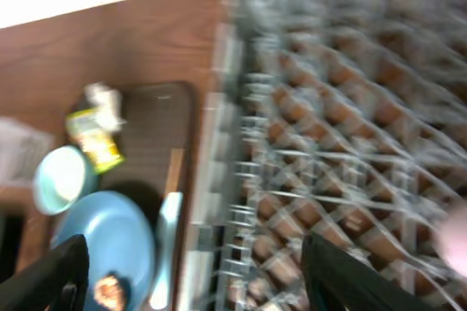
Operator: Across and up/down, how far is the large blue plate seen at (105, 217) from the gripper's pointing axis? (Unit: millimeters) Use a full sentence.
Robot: Aligning the claw with the large blue plate seen at (105, 217) in the gripper's own frame takes 164 millimeters to the left and 234 millimeters down.
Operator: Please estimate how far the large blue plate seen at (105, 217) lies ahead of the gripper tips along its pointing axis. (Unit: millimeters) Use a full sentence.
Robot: Projected onto the approach axis, the distance from the fingertips to the large blue plate seen at (105, 217) comes to 328 millimeters.
